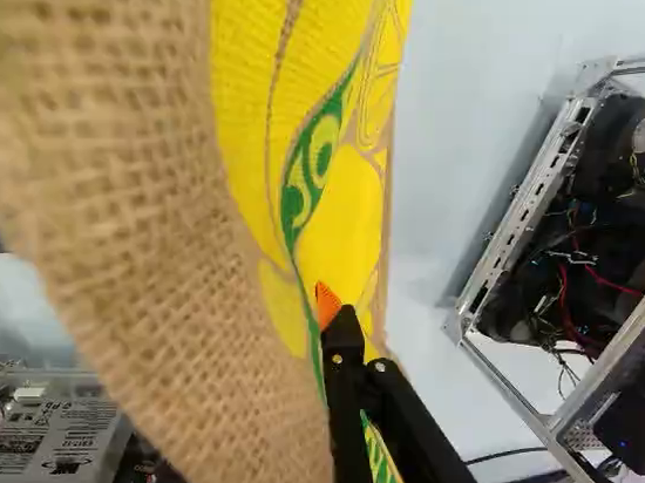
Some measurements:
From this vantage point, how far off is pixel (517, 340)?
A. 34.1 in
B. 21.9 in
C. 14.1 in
B.
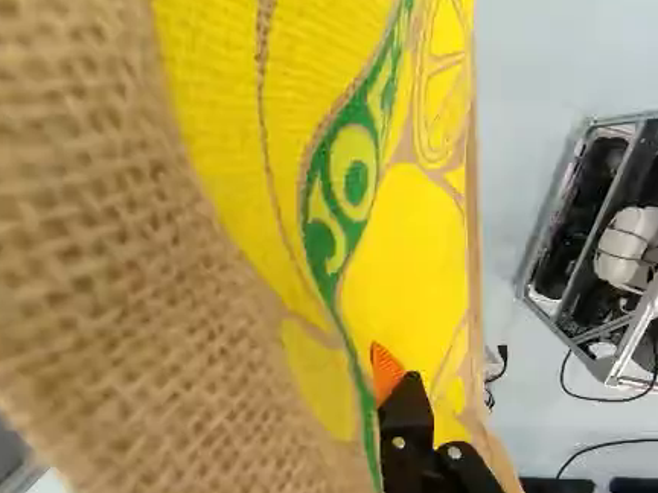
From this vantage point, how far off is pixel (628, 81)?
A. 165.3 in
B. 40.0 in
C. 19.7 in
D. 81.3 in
B.
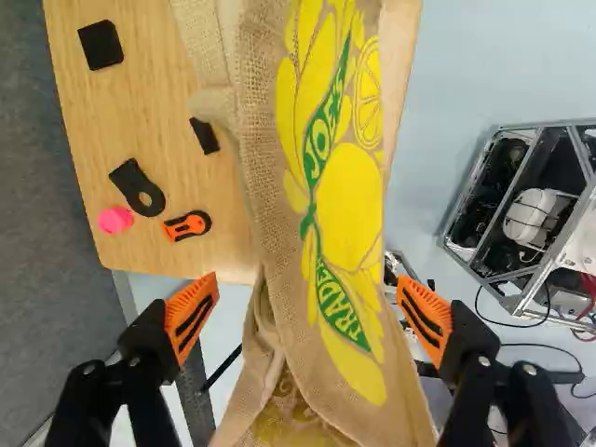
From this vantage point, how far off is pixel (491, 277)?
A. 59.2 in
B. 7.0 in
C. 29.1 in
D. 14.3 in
C.
